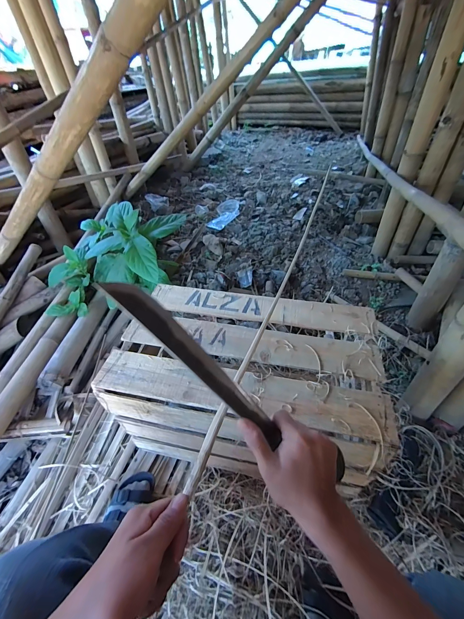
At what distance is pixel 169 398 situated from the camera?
20.81 inches

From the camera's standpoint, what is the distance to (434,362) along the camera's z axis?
2.234 feet

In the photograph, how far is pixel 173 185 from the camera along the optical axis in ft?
7.298

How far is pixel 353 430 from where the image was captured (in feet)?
1.507

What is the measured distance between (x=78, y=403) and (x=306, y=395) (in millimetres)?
740

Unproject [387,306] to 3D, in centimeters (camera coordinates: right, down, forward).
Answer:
(70.4, -1.4, 120.8)

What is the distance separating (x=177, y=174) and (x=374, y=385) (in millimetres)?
2464

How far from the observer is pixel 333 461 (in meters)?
0.319

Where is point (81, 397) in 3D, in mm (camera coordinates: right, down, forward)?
(-500, 291, 889)

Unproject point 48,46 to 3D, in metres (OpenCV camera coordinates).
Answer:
(-0.883, -1.262, 1.284)

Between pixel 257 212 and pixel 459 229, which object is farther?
pixel 257 212

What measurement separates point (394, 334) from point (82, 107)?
1192 mm

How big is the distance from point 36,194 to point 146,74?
78.61 inches

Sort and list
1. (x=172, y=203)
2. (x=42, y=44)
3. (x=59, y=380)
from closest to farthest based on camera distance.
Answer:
(x=59, y=380)
(x=42, y=44)
(x=172, y=203)

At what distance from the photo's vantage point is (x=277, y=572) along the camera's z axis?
590 millimetres

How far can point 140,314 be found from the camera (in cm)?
29.5

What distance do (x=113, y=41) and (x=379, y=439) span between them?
2.738ft

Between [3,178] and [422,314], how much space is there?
2.087 metres

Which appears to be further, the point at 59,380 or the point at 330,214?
the point at 330,214

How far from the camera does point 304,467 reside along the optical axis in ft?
0.969

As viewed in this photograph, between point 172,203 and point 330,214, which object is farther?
point 172,203

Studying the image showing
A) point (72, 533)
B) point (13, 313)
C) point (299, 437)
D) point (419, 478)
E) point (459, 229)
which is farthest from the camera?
point (13, 313)

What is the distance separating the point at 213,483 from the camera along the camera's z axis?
0.732 meters
